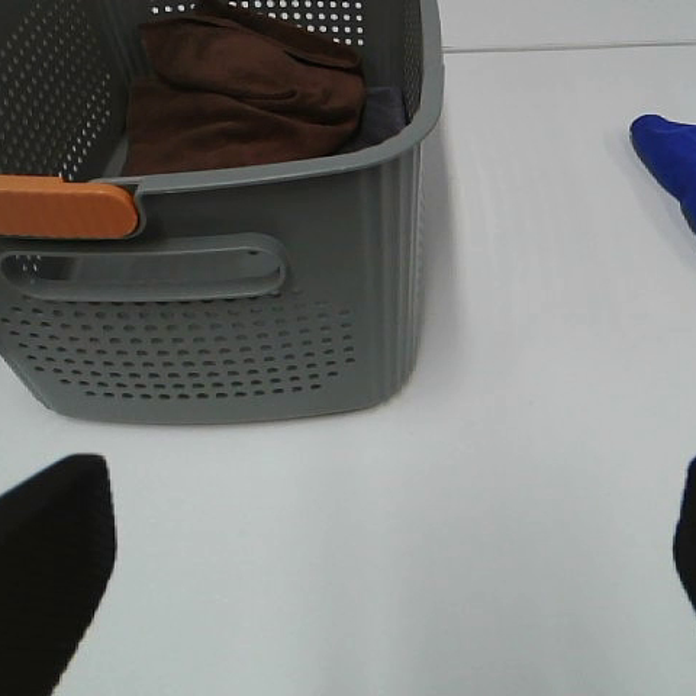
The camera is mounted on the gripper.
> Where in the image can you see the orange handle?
(32, 203)
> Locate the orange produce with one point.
The camera can't see the orange produce from here.
